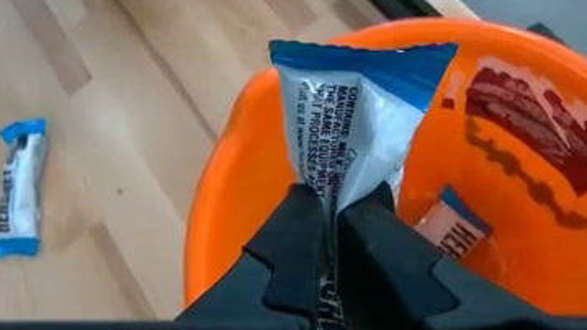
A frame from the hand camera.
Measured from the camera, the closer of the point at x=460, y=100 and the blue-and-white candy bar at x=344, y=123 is the blue-and-white candy bar at x=344, y=123.
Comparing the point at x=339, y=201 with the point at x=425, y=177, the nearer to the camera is the point at x=339, y=201.
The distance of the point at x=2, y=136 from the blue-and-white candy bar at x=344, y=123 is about 34.4 centimetres.
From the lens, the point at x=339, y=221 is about 9.4 centimetres away.
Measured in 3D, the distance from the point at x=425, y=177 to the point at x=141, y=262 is 18.3 centimetres.
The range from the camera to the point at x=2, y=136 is 36.9 centimetres.
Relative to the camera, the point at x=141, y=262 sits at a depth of 34.0 centimetres.
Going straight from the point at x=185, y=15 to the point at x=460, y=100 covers 23.0 centimetres.
